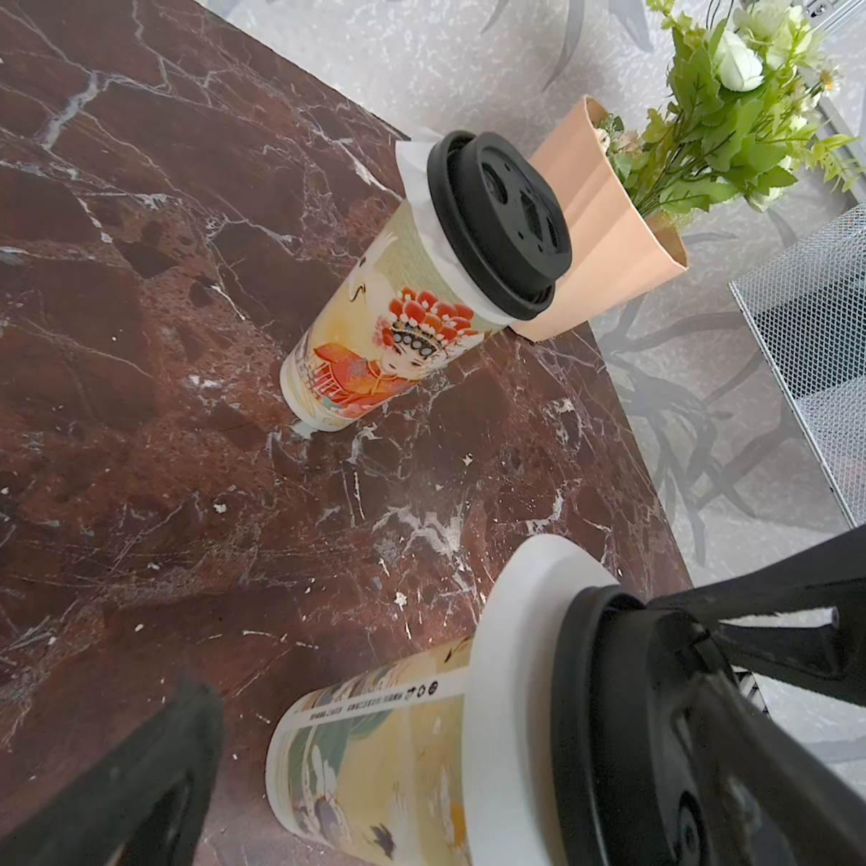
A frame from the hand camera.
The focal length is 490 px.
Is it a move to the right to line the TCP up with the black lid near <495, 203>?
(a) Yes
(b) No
a
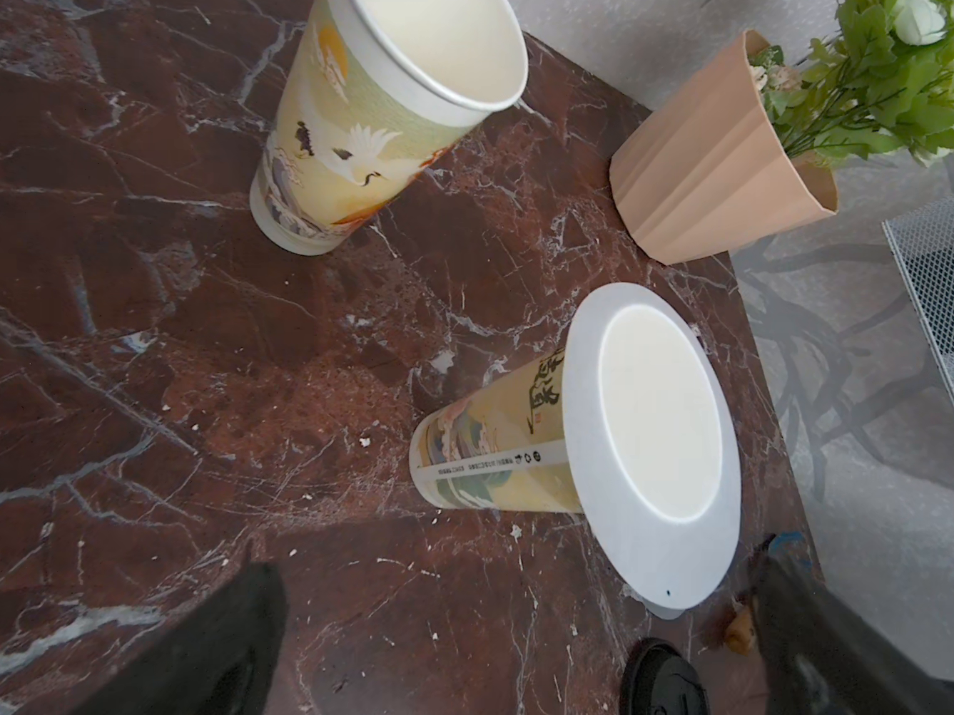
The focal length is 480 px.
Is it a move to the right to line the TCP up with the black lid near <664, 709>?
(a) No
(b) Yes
b
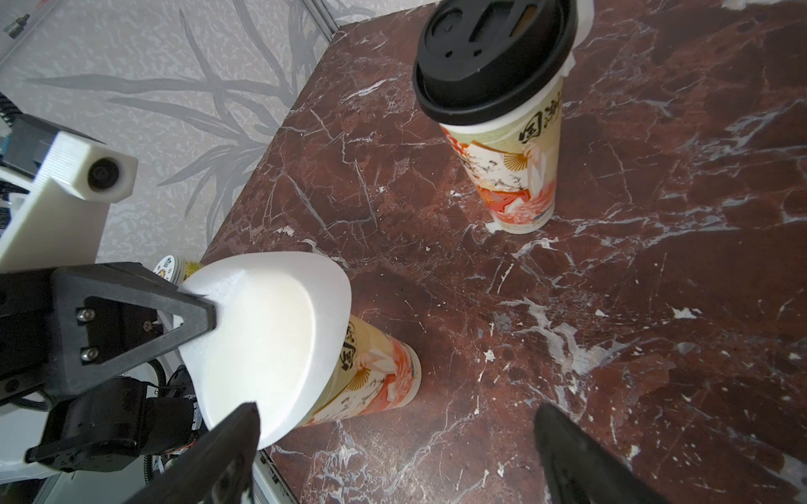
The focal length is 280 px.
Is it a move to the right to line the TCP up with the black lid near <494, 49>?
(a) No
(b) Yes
b
